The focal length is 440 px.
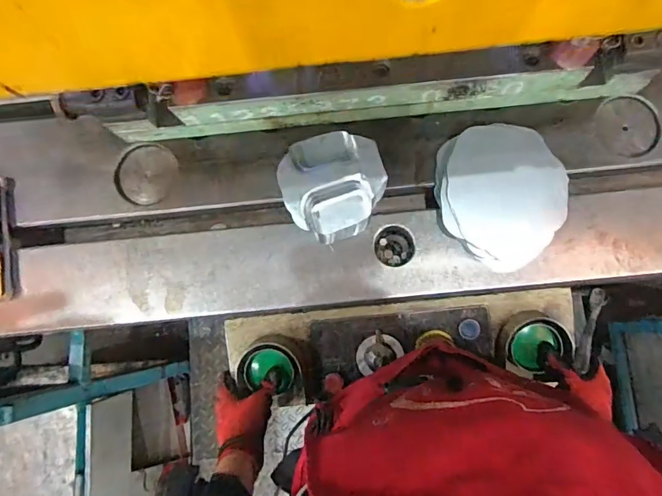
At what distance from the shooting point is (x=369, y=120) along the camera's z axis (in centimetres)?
58.5

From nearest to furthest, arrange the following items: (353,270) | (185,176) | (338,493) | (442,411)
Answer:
(338,493) → (442,411) → (353,270) → (185,176)

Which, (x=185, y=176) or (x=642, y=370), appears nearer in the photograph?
(x=185, y=176)

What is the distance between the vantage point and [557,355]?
568 mm

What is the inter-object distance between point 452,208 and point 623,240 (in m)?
0.23

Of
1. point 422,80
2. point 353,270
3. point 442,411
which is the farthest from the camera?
point 353,270

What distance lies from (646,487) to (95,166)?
675 mm

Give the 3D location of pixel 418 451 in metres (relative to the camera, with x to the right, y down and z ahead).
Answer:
(0.054, 0.124, 0.265)

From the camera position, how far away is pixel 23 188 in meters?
0.62

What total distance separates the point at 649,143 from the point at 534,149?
18.1 cm

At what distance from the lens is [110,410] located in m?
0.99

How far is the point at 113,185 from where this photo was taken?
62.2cm

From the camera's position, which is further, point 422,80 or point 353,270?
point 353,270

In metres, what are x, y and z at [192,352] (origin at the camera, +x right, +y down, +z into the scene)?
(-0.420, 0.321, 1.404)

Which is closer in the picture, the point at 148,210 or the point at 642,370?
the point at 148,210

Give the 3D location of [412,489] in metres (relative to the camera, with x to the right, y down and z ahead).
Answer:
(0.046, 0.136, 0.246)

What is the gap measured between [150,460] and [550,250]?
4.436 feet

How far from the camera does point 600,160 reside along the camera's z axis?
1.814 ft

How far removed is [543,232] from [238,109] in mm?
403

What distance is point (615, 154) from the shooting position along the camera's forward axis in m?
0.56

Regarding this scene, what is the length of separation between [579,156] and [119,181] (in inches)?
24.02

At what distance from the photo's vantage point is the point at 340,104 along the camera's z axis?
544mm

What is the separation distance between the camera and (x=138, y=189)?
2.041 ft
